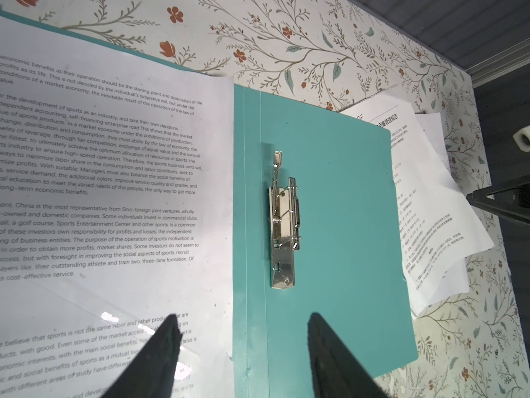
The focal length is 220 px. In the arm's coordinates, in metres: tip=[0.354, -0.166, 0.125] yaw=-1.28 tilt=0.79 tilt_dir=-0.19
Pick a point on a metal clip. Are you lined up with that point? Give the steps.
Metal clip: pixel (283, 198)
Going straight down, the gripper lands at: (185, 290)
Error right in the image: about 0.096 m
Error up in the image: about 0.082 m
Image right, in the arm's axes = (cos(yaw), sin(yaw)) = (cos(-1.28), sin(-1.28)) = (0.287, -0.958)
Image up, in the arm's axes = (-sin(yaw), cos(yaw)) = (0.958, 0.287)
Move = error right * image right + error up * image up = 0.096 * (0.287, -0.958) + 0.082 * (0.958, 0.287) = (0.106, -0.068) m
New position = tip + move = (0.354, -0.166) + (0.106, -0.068) = (0.460, -0.234) m
Length of the move = sqrt(0.106^2 + (-0.068)^2) = 0.126 m
Lined up (within 0.02 m)? 0.126 >= 0.02, so no
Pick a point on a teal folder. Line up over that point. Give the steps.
Teal folder: pixel (336, 150)
Going straight down, the gripper lands at: (185, 290)
Error right in the image: about 0.193 m
Error up in the image: about 0.154 m
Image right, in the arm's axes = (cos(yaw), sin(yaw)) = (cos(-1.28), sin(-1.28)) = (0.287, -0.958)
Image up, in the arm's axes = (-sin(yaw), cos(yaw)) = (0.958, 0.287)
Move = error right * image right + error up * image up = 0.193 * (0.287, -0.958) + 0.154 * (0.958, 0.287) = (0.203, -0.141) m
New position = tip + move = (0.354, -0.166) + (0.203, -0.141) = (0.557, -0.307) m
Length of the move = sqrt(0.203^2 + (-0.141)^2) = 0.247 m
Lined up before the move (within 0.02 m)? 0.247 >= 0.02, so no
